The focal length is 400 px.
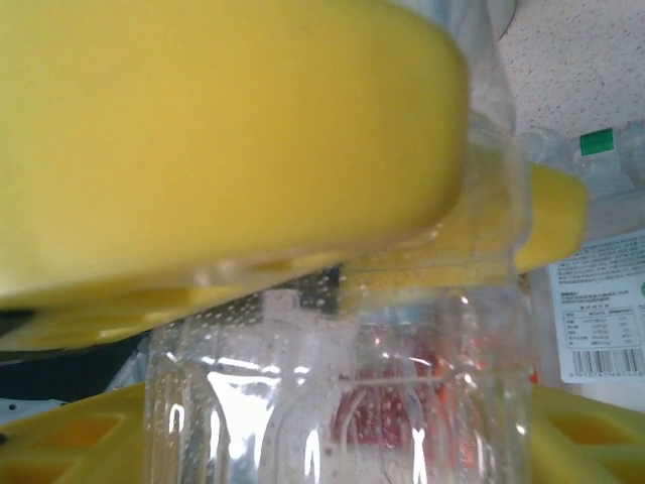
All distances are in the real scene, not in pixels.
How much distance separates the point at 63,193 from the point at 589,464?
2.80 inches

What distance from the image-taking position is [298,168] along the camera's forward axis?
0.101ft

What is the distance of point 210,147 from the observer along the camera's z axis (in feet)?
0.100

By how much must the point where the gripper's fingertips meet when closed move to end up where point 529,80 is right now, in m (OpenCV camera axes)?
(0.212, -0.207, 0.313)

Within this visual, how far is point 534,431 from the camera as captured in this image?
6.6 centimetres

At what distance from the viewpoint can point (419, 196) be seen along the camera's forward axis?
32mm

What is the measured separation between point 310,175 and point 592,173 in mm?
297

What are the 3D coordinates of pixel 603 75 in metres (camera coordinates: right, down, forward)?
(0.250, -0.153, 0.349)

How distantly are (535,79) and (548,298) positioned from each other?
10.97 inches

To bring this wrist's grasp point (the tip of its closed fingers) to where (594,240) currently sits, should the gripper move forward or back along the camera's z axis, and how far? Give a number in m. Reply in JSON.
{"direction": "forward", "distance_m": 0.137}

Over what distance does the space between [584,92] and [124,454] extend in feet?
1.412

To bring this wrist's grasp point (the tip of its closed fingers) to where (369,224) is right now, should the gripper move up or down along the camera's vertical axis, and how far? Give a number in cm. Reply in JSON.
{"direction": "up", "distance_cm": 3.6}

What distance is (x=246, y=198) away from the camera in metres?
0.031

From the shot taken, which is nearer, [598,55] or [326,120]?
[326,120]

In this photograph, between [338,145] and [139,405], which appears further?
[139,405]

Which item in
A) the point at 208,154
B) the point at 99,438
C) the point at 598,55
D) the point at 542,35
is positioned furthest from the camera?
the point at 542,35

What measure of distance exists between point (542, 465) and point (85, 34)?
0.272ft

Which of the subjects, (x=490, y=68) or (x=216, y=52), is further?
(x=490, y=68)

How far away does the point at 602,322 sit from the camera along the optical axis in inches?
8.08

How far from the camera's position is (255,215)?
31mm

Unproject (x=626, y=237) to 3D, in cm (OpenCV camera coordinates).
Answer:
(17.0, -0.5, 21.9)

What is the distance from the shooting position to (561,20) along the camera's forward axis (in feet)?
1.379

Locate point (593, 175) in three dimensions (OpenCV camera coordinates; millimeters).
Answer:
(180, -47, 261)

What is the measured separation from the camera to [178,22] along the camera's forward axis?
3.0 cm

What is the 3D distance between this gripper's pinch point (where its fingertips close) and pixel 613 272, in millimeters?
199

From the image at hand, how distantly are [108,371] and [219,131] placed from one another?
779 millimetres

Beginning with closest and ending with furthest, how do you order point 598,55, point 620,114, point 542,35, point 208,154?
point 208,154 < point 620,114 < point 598,55 < point 542,35
